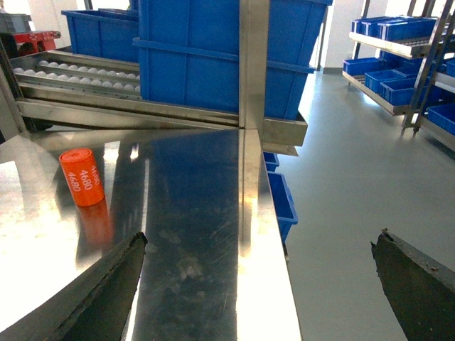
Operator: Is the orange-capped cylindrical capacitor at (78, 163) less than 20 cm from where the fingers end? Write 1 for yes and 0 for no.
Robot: 0
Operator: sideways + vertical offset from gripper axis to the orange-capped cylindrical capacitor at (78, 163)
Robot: 24.4 cm left, then 12.6 cm down
